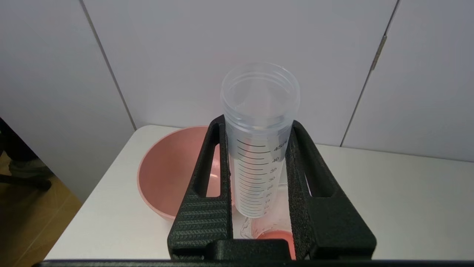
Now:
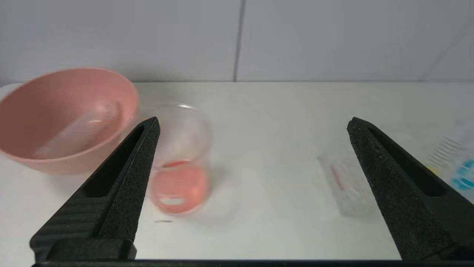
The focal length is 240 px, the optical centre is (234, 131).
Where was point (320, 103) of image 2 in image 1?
[447, 188]
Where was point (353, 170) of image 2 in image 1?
out of view
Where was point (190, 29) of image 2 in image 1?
[305, 97]
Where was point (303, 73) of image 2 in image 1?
[425, 148]
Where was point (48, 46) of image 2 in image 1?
[181, 101]
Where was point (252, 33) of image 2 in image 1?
[371, 105]
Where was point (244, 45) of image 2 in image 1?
[360, 115]
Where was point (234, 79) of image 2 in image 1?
[340, 145]
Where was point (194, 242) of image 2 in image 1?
out of view
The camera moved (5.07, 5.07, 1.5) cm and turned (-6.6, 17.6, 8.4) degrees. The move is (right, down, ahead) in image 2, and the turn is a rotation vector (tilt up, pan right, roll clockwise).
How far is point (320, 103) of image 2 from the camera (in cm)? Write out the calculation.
Match in image 1: (447, 188)
Lens distortion: small
Corrected for the turn = (447, 188) rotated by (6.6, -17.6, -8.4) degrees = (342, 131)
Disparity in y = 131 - 103 = 28 px
Pixels from centre = 131 - 131 = 0 px
Depth = (focal length × move down - pixels from centre × move ahead) / disparity = (240 × 5.07 - 0 × 1.5) / 28 = (1216.8 - 0) / 28 = 1216.8 / 28 = 43.5 cm
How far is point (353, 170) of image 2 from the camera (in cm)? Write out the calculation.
Match in image 1: out of view, so can't triangulate
Depth by eye ≈ 34.0 cm
